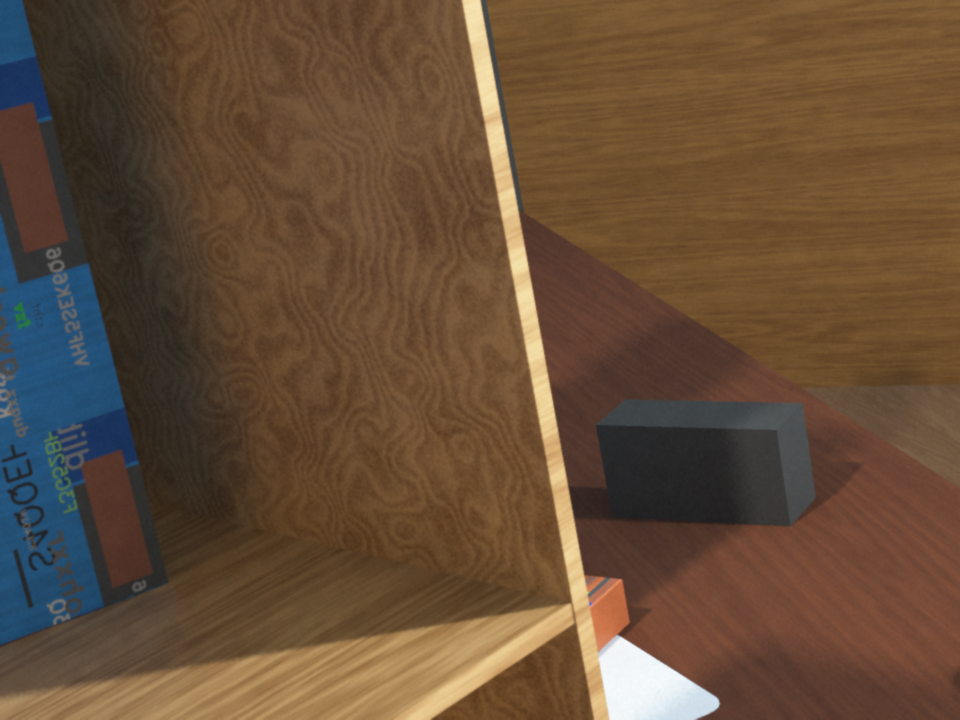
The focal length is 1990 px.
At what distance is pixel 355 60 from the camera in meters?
0.538

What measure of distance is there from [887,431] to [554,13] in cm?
107.1

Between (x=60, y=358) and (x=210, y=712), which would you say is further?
(x=60, y=358)

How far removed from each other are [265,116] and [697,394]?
2.836 feet

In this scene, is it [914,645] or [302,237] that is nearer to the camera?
[302,237]

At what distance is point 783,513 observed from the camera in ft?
3.817

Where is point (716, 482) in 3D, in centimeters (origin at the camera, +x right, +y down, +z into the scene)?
(14.0, 7.3, 117.9)

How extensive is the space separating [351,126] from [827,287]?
3522 mm

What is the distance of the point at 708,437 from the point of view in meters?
1.170

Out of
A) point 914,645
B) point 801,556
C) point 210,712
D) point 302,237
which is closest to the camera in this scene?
point 210,712

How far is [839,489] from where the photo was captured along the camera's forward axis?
120.2 cm

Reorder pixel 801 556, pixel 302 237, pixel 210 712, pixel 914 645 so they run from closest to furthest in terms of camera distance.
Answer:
pixel 210 712
pixel 302 237
pixel 914 645
pixel 801 556

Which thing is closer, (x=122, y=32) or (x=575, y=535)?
(x=575, y=535)

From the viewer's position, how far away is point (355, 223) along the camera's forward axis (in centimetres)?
56.1

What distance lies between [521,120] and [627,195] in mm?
272

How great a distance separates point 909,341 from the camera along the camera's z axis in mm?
3963

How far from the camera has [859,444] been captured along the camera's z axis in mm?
1263

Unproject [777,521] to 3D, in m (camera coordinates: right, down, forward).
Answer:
(0.175, 0.095, 1.167)

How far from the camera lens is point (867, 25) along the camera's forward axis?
12.369 ft

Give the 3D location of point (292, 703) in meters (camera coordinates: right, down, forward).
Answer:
(-0.050, 0.091, 0.527)

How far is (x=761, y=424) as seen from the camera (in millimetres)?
1158

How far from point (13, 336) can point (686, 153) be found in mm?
3500

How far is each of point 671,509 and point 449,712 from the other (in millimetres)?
603
